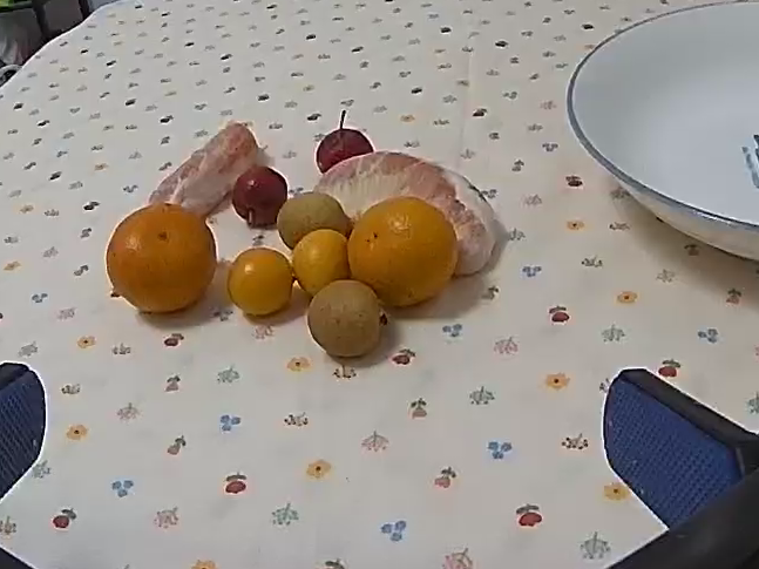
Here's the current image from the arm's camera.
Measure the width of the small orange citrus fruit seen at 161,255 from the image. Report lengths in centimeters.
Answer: 4.2 centimeters
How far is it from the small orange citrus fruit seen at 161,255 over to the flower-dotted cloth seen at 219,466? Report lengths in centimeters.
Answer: 9.0 centimeters
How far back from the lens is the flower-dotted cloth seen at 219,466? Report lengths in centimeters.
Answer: 26.4 centimeters
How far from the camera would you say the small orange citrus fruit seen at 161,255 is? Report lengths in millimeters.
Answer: 323 millimeters
